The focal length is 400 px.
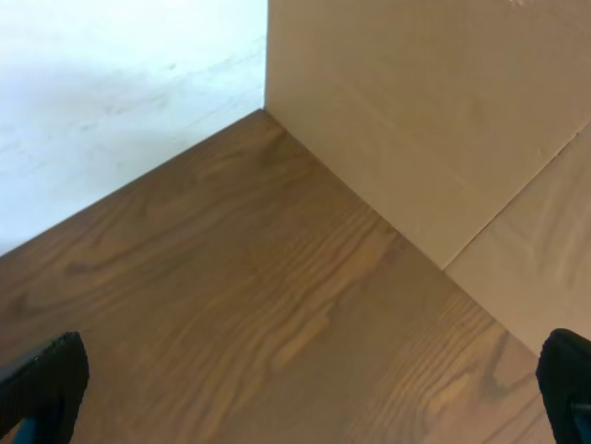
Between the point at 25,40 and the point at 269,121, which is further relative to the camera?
the point at 269,121

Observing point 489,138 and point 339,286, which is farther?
point 339,286

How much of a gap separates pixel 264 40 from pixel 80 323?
47.0cm

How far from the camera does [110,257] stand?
56.5 cm

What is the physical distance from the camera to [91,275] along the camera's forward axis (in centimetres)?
55.0

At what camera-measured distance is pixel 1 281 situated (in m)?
0.537

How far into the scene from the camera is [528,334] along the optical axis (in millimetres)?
518

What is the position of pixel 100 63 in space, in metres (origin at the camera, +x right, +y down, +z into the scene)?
(-0.217, -0.177, 0.456)

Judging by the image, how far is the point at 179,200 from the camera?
0.617 metres

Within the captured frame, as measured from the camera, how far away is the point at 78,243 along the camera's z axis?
571 mm

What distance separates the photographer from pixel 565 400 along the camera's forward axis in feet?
0.267

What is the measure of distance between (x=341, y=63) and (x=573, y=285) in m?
0.375

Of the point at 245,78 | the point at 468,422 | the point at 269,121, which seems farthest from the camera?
the point at 269,121

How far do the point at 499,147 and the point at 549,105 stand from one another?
0.068m

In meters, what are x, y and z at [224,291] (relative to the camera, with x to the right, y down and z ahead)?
(-0.095, 0.095, 0.552)

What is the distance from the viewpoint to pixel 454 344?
534mm

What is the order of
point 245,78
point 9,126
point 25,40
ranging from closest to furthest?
point 25,40, point 9,126, point 245,78

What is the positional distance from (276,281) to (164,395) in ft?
0.640

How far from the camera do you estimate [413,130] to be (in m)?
0.473

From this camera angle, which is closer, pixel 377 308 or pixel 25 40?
pixel 25 40

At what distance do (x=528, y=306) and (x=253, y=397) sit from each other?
36.3cm

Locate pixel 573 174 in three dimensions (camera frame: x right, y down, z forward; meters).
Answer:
(0.255, -0.044, 0.348)

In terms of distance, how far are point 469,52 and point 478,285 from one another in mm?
320
